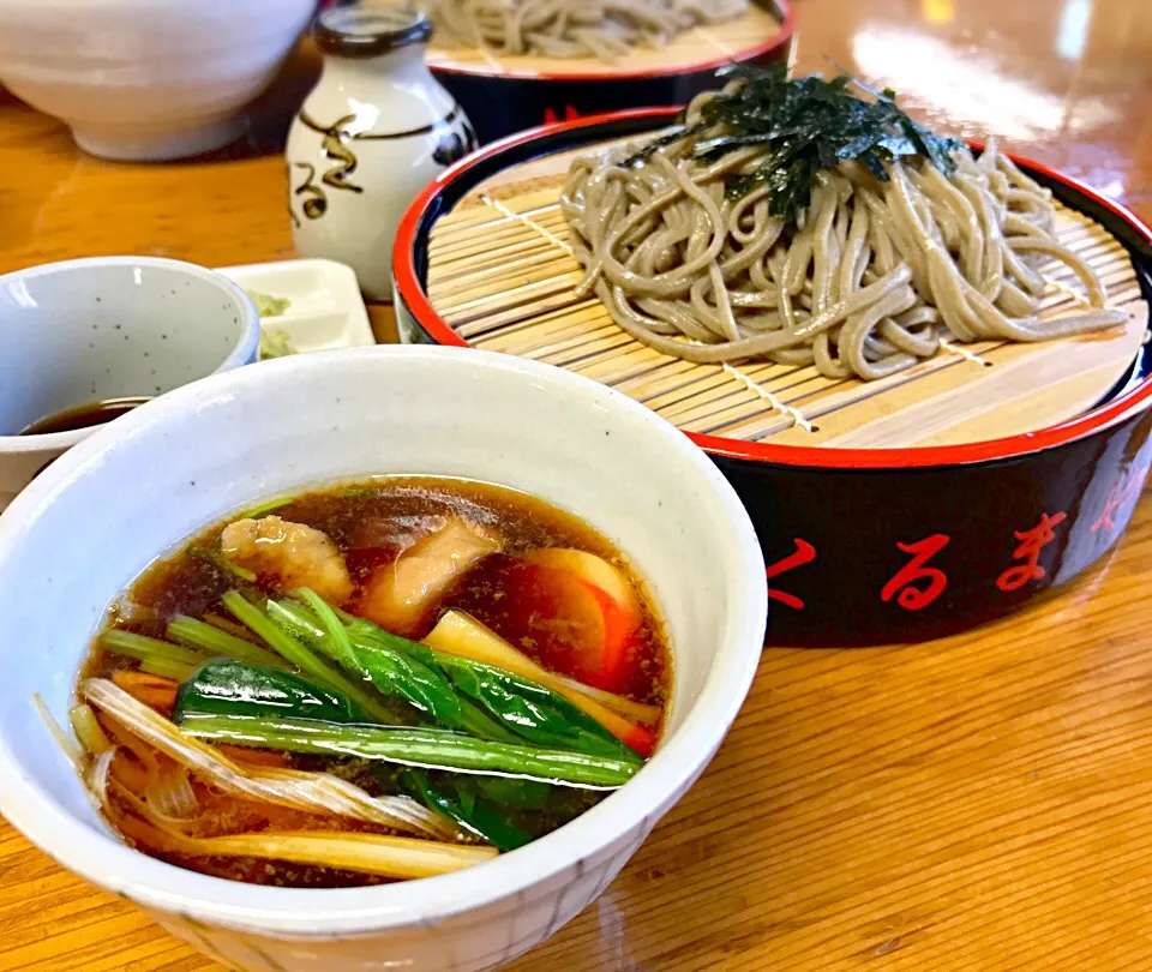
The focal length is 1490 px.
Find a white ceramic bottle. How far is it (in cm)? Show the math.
Position in the image: (370, 139)
Opposite edges: (365, 293), (391, 7)
Size in the image = √((391 - 365)² + (293 - 7)²) = 287 px
Real size ≈ 9.5 cm
Depth = focal length × real size / size in the image = 1490 × 9.5 / 287 = 49.3 cm
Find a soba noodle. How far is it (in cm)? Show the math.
Position in the image: (821, 259)
Opposite edges: (571, 240), (1099, 283)
Size in the image = √((1099 - 571)² + (283 - 240)²) = 530 px
Real size ≈ 15.2 cm
Depth = focal length × real size / size in the image = 1490 × 15.2 / 530 = 42.7 cm
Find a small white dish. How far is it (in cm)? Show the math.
Position in the image: (310, 301)
Opposite edges: (222, 267), (375, 337)
Size in the image = √((375 - 222)² + (337 - 267)²) = 168 px
Real size ≈ 5.5 cm
Depth = focal length × real size / size in the image = 1490 × 5.5 / 168 = 48.8 cm
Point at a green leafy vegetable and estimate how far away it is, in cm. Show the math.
Position in the image: (414, 749)
Opposite edges: (180, 724), (634, 774)
Size in the image = √((634 - 180)² + (774 - 724)²) = 457 px
Real size ≈ 9.0 cm
Depth = focal length × real size / size in the image = 1490 × 9.0 / 457 = 29.3 cm
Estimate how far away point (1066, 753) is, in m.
0.345
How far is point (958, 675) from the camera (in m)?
0.363
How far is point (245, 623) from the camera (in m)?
0.316
